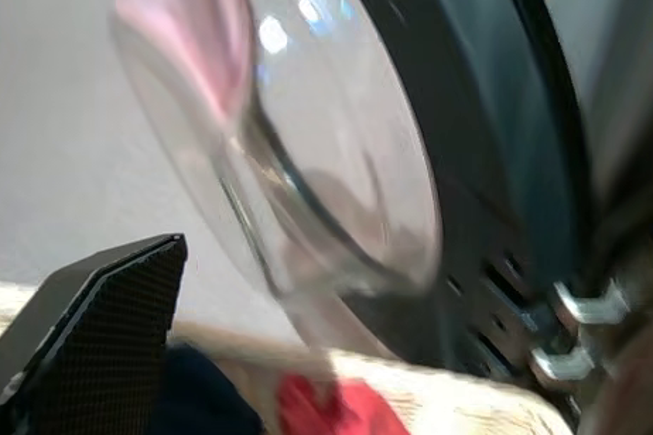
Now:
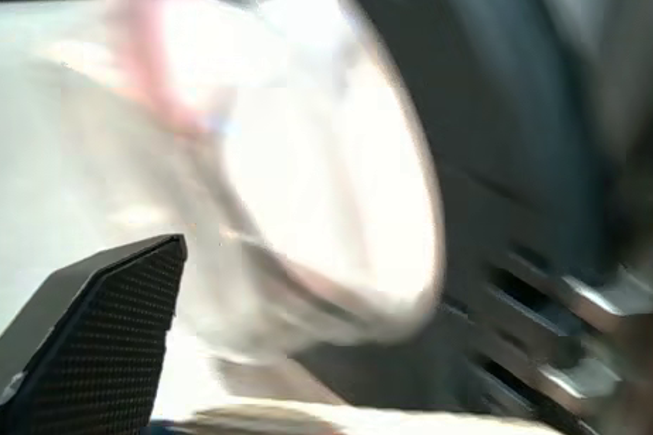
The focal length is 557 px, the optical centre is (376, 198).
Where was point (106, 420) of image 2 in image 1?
on the gripper
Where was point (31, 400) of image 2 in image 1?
on the gripper
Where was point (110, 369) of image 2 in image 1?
on the gripper
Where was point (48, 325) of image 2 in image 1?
on the gripper
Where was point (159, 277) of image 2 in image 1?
on the gripper
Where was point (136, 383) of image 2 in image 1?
on the gripper
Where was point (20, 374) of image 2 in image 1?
on the gripper
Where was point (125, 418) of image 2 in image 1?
on the gripper
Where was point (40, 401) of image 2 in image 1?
on the gripper
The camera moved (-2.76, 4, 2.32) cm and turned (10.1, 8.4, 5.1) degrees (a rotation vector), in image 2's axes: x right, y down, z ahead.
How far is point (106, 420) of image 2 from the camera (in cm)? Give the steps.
In image 1: it moves with the camera, so can't triangulate
Depth: about 7.6 cm
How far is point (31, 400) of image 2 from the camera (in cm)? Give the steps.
In image 1: it moves with the camera, so can't triangulate
Depth: about 6.0 cm
